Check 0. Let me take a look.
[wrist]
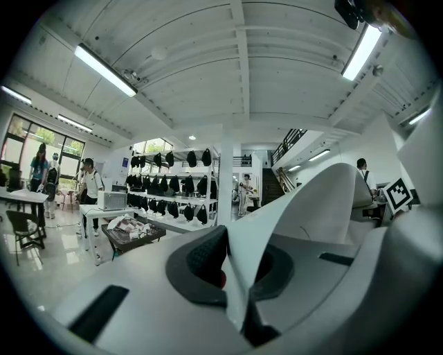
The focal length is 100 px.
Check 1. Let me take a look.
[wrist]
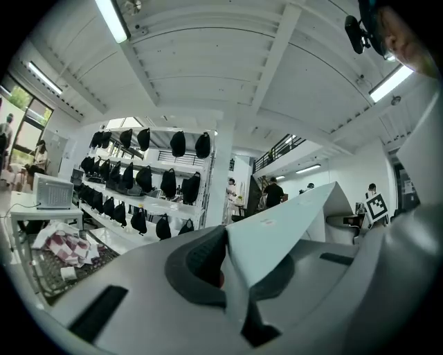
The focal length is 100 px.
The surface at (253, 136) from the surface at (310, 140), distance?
Around 5.27 m.
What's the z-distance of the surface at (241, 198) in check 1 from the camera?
Around 3.40 m.
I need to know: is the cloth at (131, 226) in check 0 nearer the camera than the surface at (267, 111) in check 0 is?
Yes.
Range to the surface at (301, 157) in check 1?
Around 2.86 m.
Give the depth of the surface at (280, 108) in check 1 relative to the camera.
Around 1.55 m.
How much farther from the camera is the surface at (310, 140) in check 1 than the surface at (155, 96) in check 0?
0.30 m.
